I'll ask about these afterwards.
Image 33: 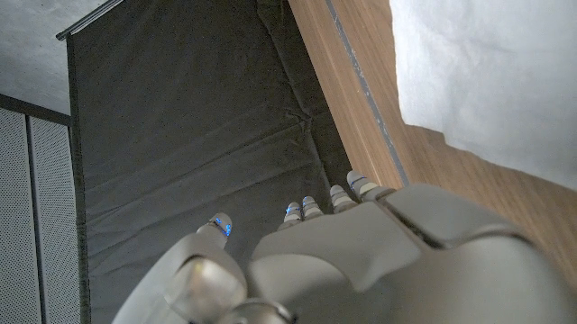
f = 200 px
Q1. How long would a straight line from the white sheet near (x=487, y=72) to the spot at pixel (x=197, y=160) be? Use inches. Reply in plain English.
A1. Close to 24.2 inches.

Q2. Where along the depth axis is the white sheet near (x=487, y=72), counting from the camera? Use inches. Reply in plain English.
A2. Looks like 4.0 inches.

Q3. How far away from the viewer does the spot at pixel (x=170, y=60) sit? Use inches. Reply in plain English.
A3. Maybe 26.6 inches.

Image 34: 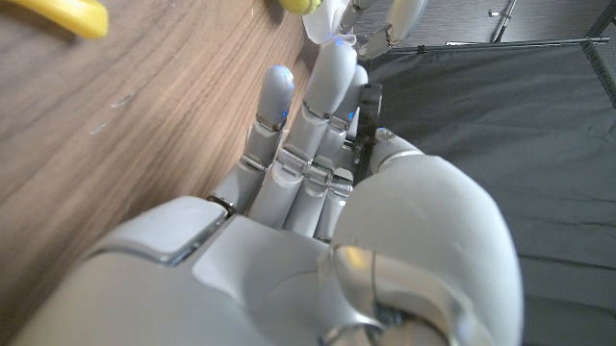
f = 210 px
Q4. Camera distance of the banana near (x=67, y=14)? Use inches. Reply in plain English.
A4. The depth is 3.1 inches.

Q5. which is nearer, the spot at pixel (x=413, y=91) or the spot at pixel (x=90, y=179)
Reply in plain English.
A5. It's the spot at pixel (x=90, y=179).

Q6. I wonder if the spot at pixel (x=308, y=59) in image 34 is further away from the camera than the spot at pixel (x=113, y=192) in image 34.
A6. Yes

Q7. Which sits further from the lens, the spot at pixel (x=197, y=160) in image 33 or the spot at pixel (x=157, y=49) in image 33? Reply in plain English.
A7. The spot at pixel (x=157, y=49) in image 33 lies farther out.

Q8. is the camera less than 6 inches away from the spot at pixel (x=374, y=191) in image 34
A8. Yes

